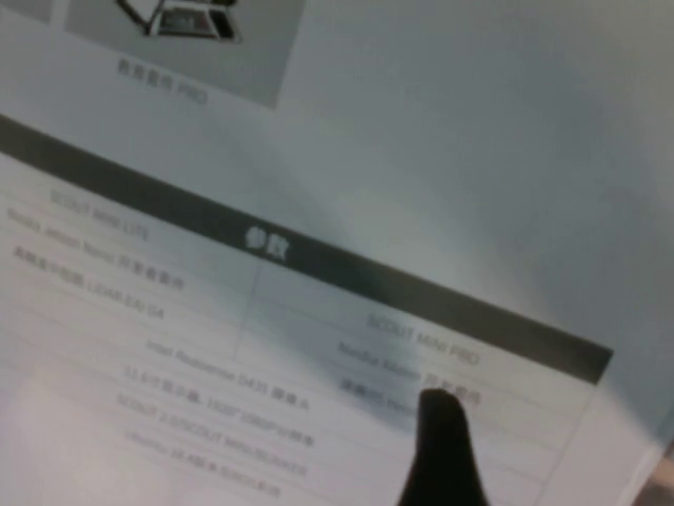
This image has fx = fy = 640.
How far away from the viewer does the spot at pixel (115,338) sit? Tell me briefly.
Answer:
From the viewpoint of this photo, the spot at pixel (115,338) is 0.162 m away.
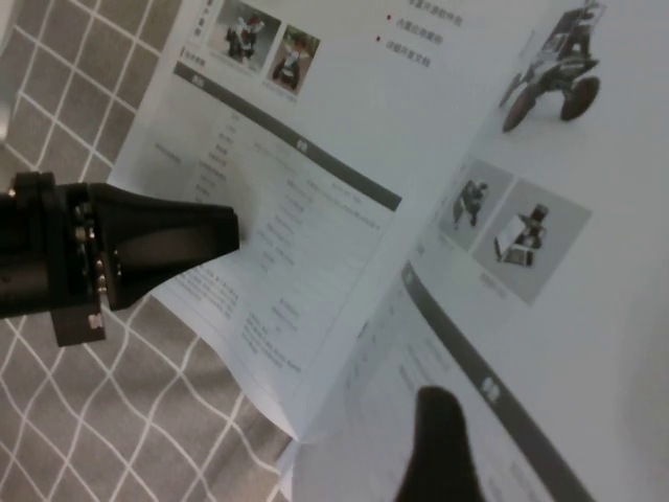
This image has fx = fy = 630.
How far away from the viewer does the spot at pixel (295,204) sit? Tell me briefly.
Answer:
From the viewpoint of this photo, the spot at pixel (295,204) is 0.333 m away.
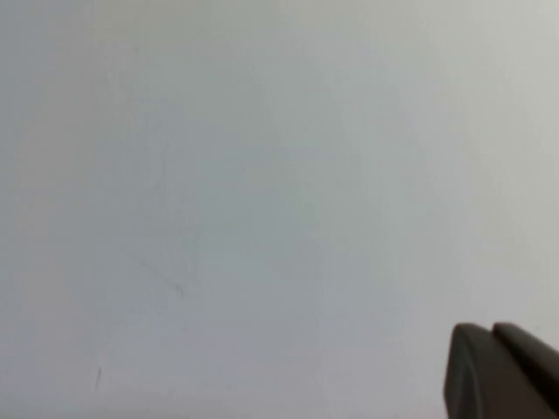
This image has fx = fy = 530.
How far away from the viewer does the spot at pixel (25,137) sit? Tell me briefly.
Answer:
From the viewpoint of this photo, the spot at pixel (25,137) is 0.548 m away.
